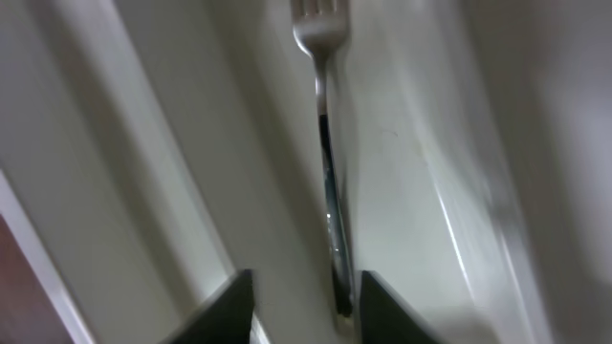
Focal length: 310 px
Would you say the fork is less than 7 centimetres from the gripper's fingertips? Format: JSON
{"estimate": false}

